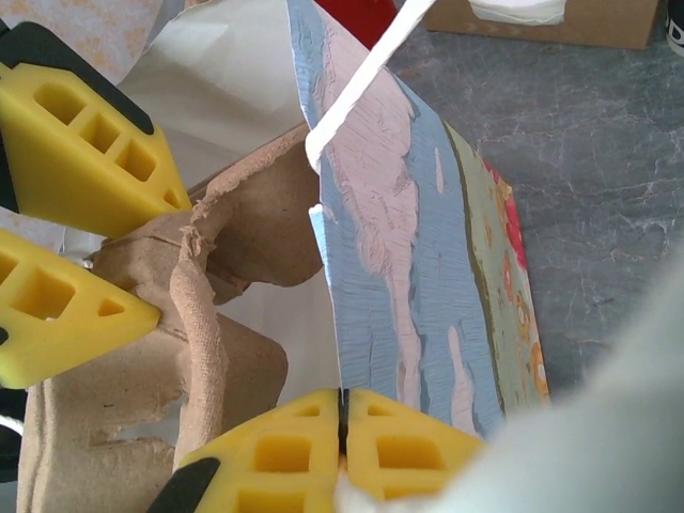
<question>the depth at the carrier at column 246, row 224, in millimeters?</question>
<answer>I'd estimate 125 millimeters.</answer>
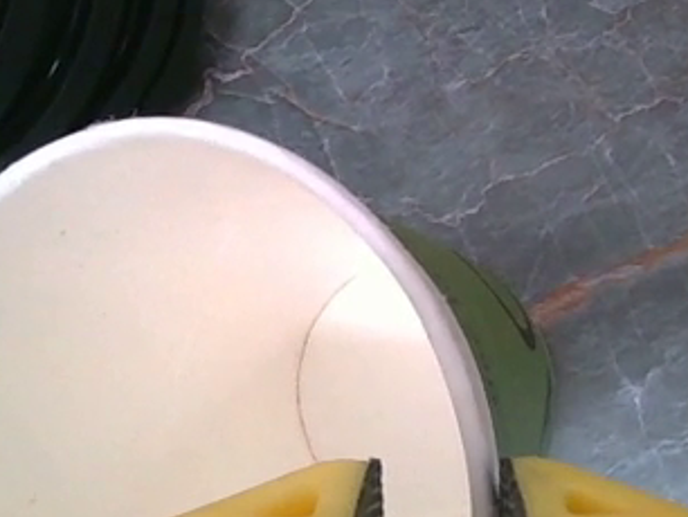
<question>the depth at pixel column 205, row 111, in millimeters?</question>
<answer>I'd estimate 235 millimeters.</answer>
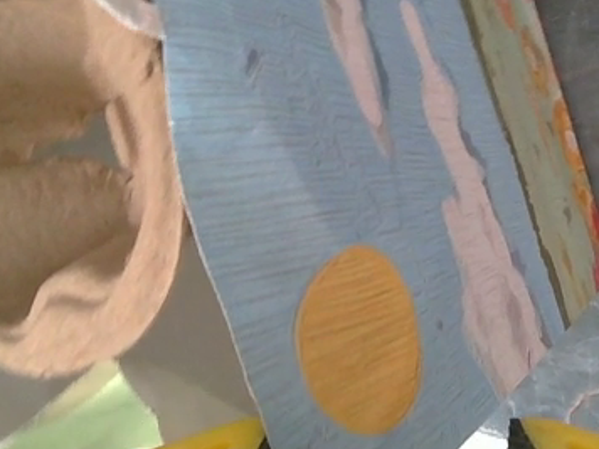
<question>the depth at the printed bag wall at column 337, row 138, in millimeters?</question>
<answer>I'd estimate 114 millimeters.</answer>
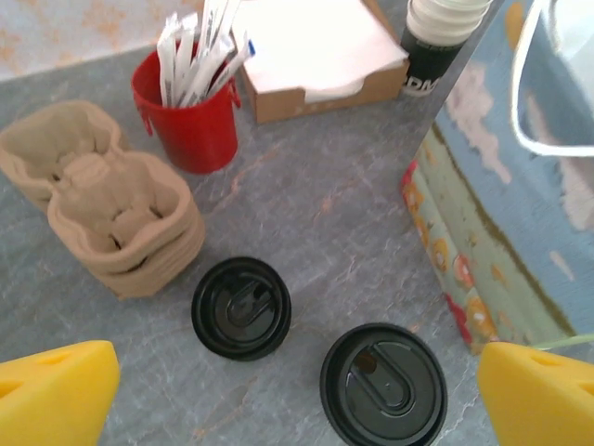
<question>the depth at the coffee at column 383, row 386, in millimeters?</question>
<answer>I'd estimate 248 millimeters.</answer>
